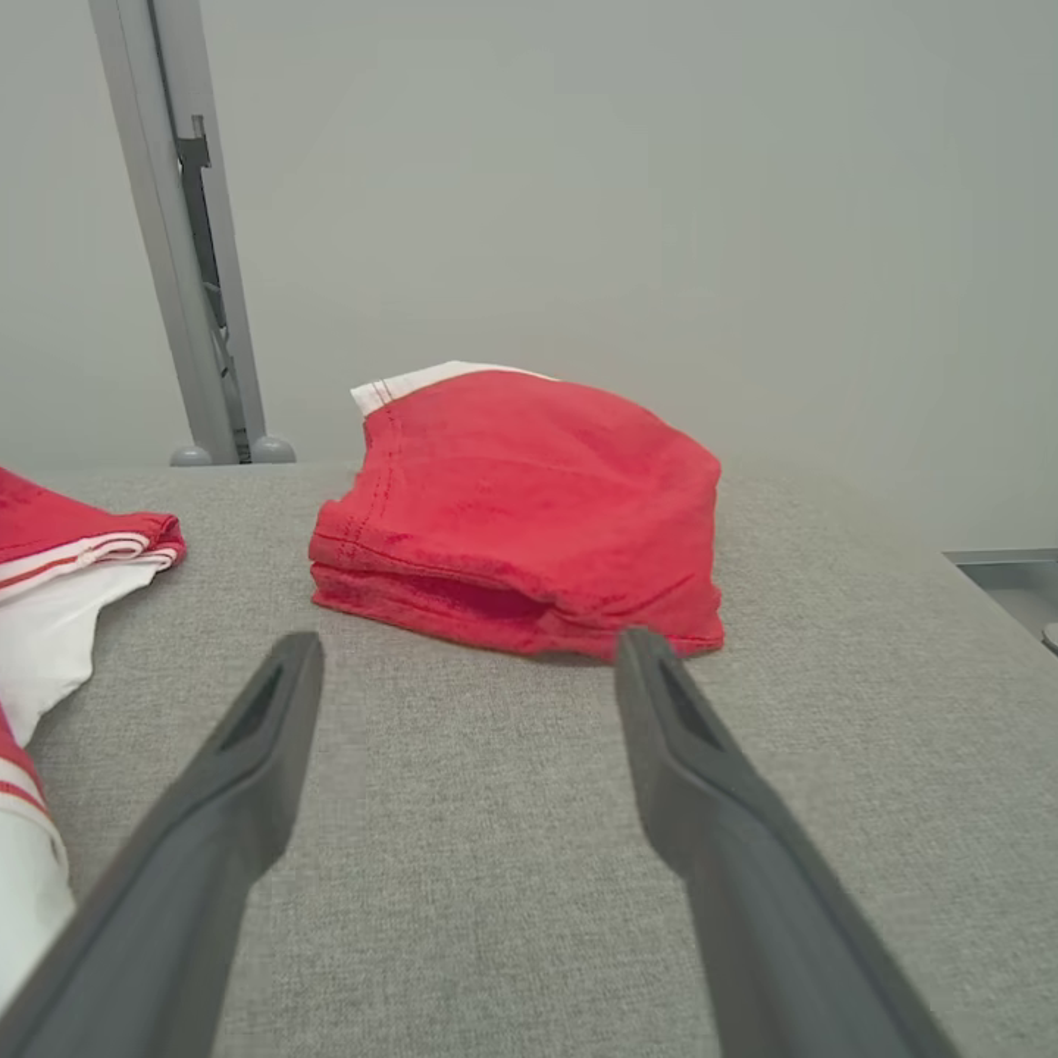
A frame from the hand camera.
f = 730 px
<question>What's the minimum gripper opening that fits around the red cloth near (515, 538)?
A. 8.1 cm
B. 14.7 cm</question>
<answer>B</answer>
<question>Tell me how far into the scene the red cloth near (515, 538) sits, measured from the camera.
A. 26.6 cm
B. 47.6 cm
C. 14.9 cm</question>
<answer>A</answer>
